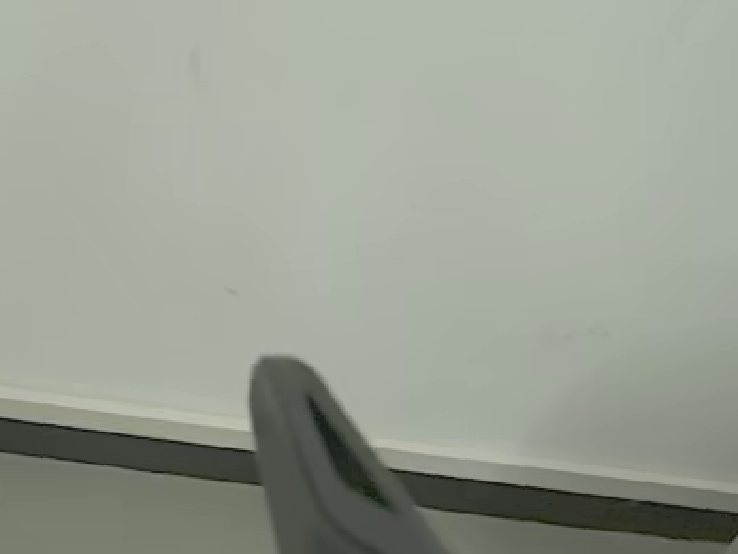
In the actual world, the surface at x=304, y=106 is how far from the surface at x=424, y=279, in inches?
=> 7.3 inches
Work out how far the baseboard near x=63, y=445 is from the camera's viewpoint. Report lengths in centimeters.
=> 78.5 centimeters
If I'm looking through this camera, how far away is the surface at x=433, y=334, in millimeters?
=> 828 millimeters
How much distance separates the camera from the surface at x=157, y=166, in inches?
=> 26.8 inches
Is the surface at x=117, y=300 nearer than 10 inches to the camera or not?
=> no
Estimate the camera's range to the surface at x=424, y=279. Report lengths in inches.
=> 31.3 inches
